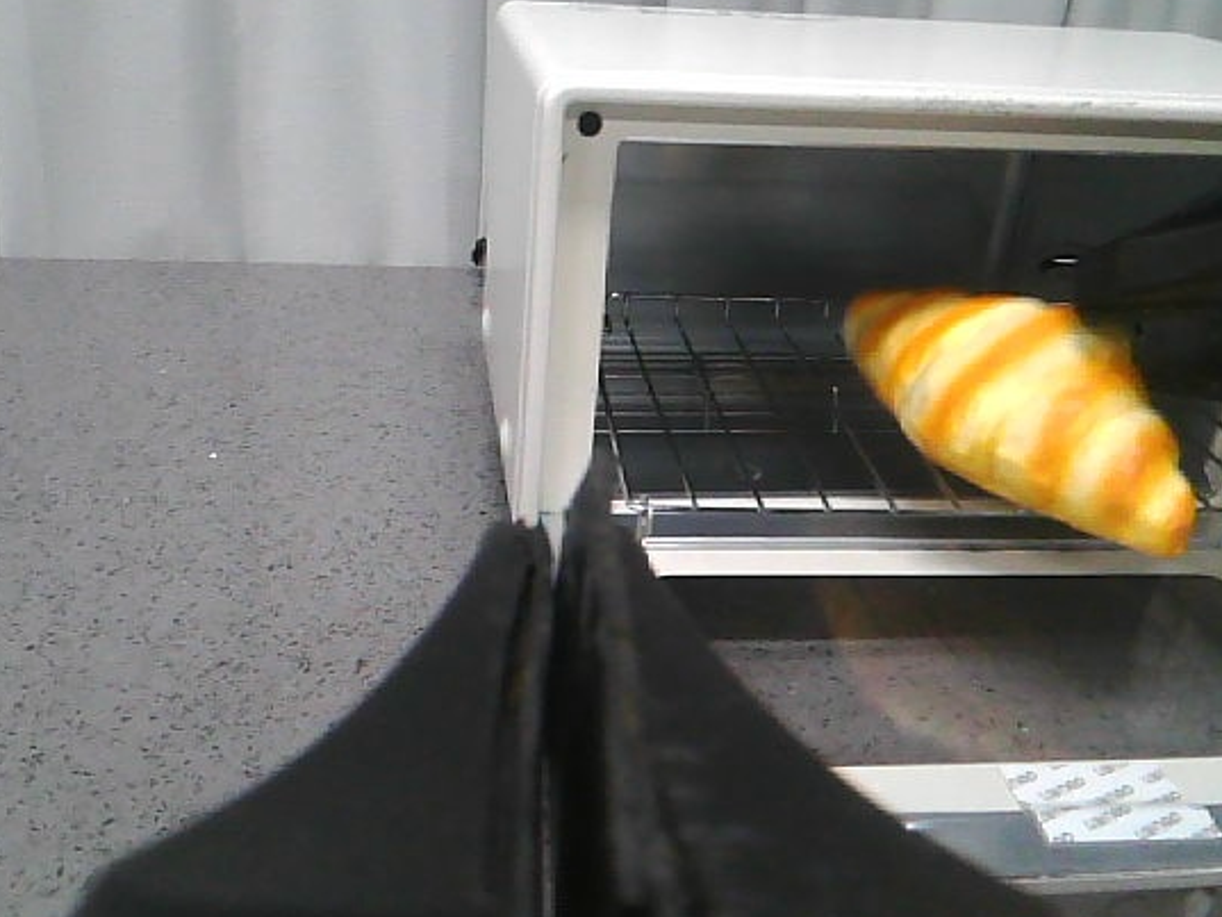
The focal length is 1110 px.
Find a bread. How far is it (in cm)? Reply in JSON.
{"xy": [1027, 401], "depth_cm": 37.7}
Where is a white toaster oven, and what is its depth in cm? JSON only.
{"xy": [702, 178], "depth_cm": 60.8}
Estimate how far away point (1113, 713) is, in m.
0.397
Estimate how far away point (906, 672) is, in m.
0.411
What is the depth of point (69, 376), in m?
0.593
